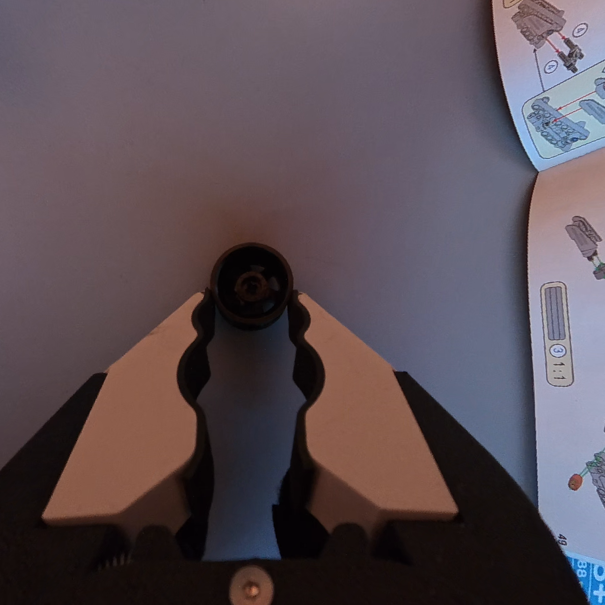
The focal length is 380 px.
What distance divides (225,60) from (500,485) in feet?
0.62

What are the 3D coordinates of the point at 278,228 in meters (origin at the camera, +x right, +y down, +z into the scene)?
(-0.013, -0.032, 0.168)

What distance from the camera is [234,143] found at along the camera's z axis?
0.17 m

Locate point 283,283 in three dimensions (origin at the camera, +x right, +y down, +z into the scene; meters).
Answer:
(-0.009, -0.007, 0.143)

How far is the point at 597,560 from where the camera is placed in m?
0.16

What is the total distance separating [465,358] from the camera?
0.19 m

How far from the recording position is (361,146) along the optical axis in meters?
0.19

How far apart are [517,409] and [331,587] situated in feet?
0.57

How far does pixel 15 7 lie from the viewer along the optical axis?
14.7 centimetres

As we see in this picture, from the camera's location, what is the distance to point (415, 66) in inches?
8.14

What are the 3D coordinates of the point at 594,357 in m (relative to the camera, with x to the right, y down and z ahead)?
(0.122, 0.025, 0.176)

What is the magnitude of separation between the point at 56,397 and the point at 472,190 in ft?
0.69

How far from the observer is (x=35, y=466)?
6.3 cm

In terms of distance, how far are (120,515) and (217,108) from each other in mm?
164

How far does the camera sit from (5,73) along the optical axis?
0.14 m

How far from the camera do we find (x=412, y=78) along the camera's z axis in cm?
20.5

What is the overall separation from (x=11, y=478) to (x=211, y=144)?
145 millimetres
